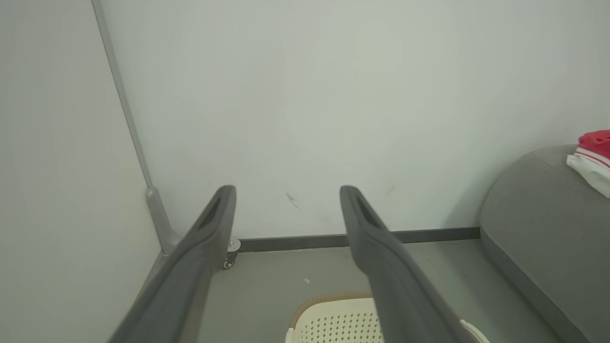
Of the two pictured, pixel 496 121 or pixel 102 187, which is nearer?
pixel 102 187

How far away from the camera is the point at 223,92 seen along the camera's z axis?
54.5 centimetres

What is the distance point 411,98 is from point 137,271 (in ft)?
2.31

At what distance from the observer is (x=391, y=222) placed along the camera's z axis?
0.77m

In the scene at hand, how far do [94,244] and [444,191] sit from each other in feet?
2.59

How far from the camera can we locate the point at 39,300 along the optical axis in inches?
12.90

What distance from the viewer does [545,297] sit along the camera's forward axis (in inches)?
21.50

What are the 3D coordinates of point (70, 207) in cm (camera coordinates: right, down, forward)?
(-35.7, 5.6, 38.3)

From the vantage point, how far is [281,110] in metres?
0.58

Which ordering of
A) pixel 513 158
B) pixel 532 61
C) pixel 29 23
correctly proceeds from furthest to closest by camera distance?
pixel 513 158, pixel 532 61, pixel 29 23

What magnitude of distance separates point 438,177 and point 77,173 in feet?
2.52

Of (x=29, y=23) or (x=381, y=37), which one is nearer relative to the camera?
(x=29, y=23)

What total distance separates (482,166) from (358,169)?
32.2cm

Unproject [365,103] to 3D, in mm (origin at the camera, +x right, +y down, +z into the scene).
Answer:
(134, -150, 583)

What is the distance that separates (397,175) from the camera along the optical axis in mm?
686

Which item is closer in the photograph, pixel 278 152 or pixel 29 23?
pixel 29 23

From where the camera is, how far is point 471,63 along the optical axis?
0.55m

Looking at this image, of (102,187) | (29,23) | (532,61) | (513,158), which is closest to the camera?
(29,23)

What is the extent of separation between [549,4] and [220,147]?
0.74 metres

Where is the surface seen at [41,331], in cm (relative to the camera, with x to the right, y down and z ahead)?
(-34.7, 21.3, 32.7)

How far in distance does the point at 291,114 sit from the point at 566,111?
0.65 metres

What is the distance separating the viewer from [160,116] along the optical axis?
55.6 cm

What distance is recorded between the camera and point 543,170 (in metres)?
0.55
